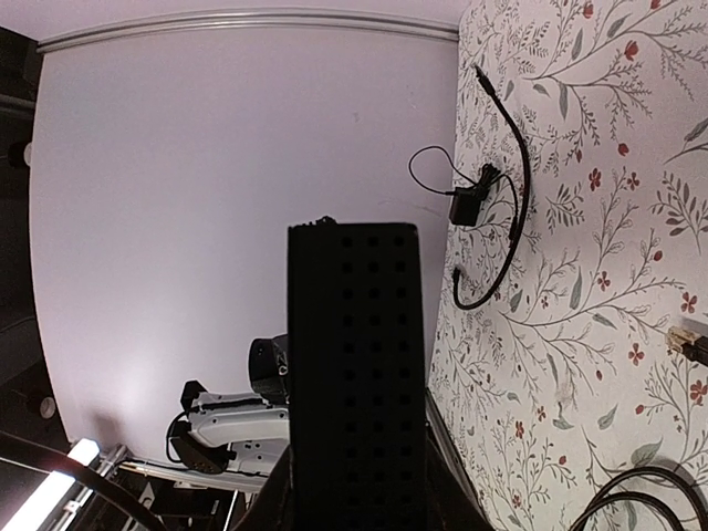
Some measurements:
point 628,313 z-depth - 0.206 m.
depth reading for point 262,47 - 0.626 m.
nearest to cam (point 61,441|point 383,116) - Point 383,116.
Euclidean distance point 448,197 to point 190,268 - 0.522 m.
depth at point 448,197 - 0.700 m.
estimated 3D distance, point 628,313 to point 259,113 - 0.655 m.
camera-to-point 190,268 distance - 0.700 m.
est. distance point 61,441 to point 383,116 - 3.102 m.
